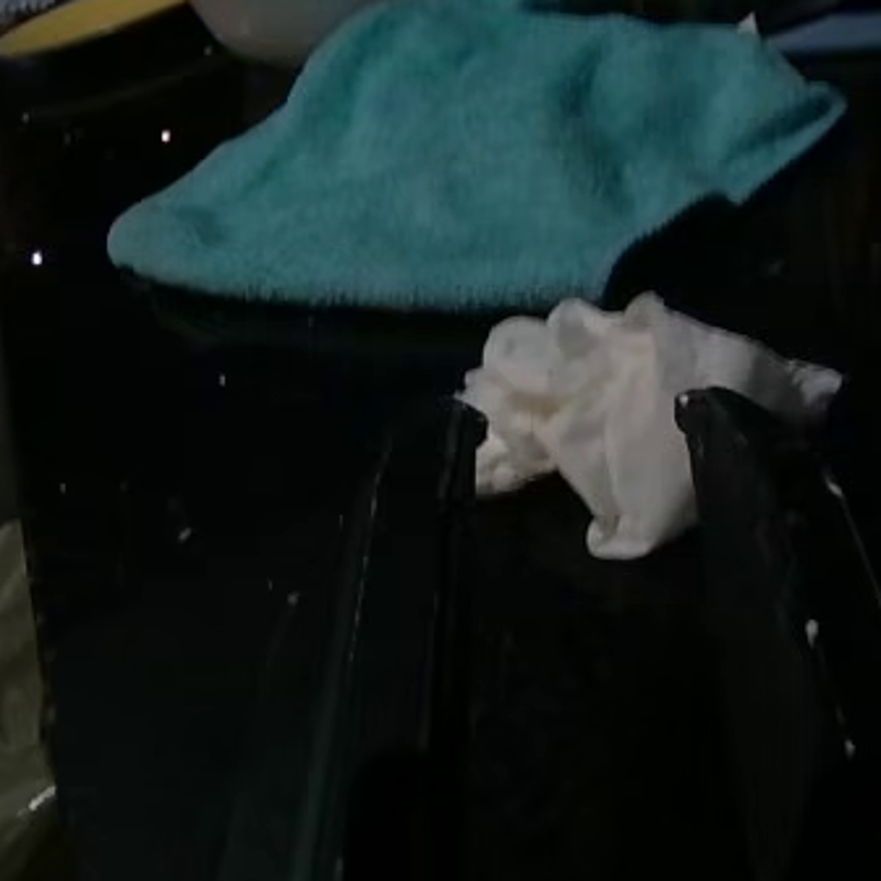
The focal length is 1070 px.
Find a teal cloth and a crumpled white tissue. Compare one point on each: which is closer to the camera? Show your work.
Teal cloth: at (477, 139), depth ≈ 28.2 cm
Crumpled white tissue: at (620, 403), depth ≈ 16.5 cm
Depths: 16.5 < 28.2
Closer: crumpled white tissue
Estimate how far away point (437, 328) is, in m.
0.240
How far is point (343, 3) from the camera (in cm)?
45.6
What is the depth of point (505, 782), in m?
0.131
